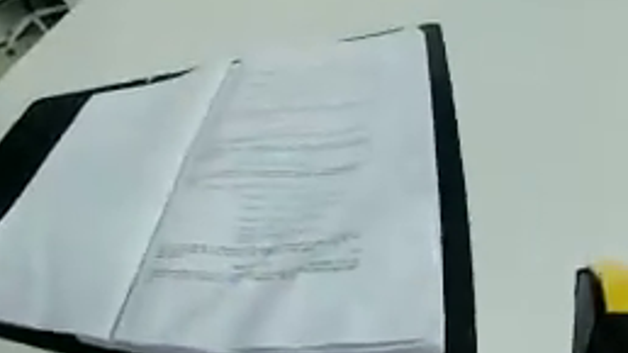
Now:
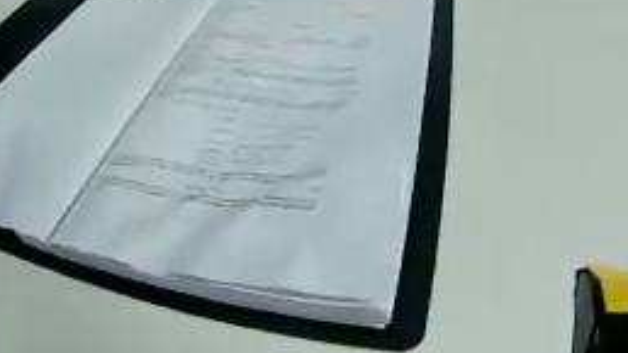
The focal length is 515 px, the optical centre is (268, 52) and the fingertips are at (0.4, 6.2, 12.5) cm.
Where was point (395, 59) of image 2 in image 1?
[401, 112]
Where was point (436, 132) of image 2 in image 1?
[452, 175]
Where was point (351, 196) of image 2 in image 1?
[388, 249]
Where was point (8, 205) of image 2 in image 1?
[62, 310]
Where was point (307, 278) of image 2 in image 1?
[362, 330]
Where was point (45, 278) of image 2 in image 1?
out of view
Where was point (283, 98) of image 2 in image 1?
[304, 168]
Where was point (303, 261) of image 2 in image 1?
[355, 316]
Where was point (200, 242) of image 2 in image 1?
[256, 316]
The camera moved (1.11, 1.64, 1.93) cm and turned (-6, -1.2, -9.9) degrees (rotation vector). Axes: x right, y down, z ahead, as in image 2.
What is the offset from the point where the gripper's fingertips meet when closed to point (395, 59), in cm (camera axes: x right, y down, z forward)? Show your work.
Match in image 1: (401, 112)
Lens distortion: too large to triangulate
Estimated depth ≈ 33.6 cm
Right of the camera ≈ 8.5 cm
Down from the camera ≈ 0.5 cm
From the fingertips = (right, down, depth) - fingertips = (8.5, 0.5, 33.6) - (0.4, 6.2, 12.5) = (8.1, -5.7, 21.1) cm
Would the fingertips close on that exact spot? no
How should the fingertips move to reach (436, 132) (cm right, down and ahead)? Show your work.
Match in image 1: (452, 175)
Lens distortion: too large to triangulate
Estimated depth ≈ 27.9 cm
Right of the camera ≈ 9.6 cm
Down from the camera ≈ 4.6 cm
From the fingertips = (right, down, depth) - fingertips = (9.6, 4.6, 27.9) - (0.4, 6.2, 12.5) = (9.2, -1.6, 15.4) cm
Would the fingertips close on that exact spot? no
